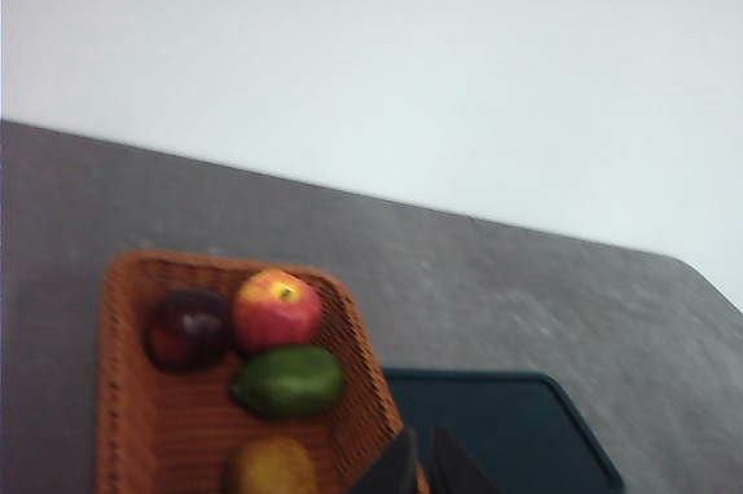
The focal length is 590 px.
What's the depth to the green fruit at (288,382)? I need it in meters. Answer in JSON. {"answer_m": 0.429}
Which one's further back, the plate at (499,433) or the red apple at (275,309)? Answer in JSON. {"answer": "plate"}
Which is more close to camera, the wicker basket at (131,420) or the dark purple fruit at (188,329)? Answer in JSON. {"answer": "wicker basket"}
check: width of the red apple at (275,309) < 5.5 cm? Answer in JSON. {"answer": false}
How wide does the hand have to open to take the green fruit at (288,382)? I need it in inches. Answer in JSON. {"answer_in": 2.1}
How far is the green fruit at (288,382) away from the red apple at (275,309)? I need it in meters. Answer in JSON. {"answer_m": 0.062}
